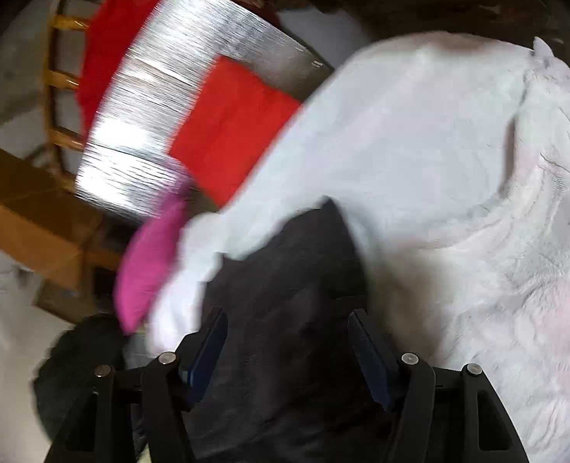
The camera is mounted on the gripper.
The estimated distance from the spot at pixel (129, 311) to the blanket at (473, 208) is 824 mm.
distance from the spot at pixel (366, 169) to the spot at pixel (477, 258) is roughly 154 mm
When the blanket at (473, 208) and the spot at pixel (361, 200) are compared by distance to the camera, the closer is the blanket at (473, 208).
